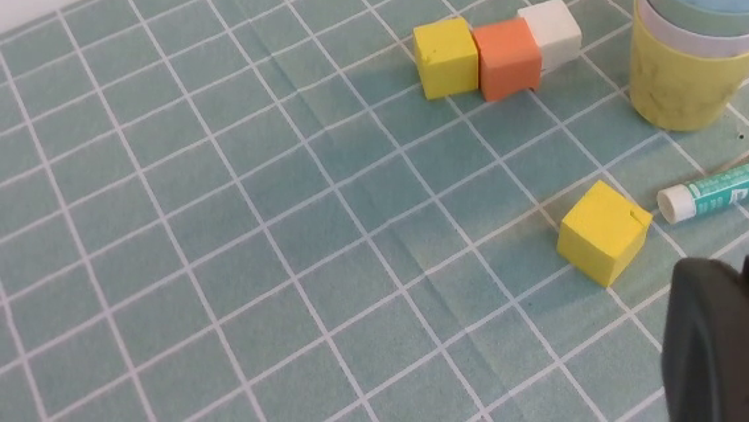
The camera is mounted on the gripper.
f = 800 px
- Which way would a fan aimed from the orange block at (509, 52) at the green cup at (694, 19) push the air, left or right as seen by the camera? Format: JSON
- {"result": "right"}
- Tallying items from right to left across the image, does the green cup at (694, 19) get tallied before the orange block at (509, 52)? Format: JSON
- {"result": "yes"}
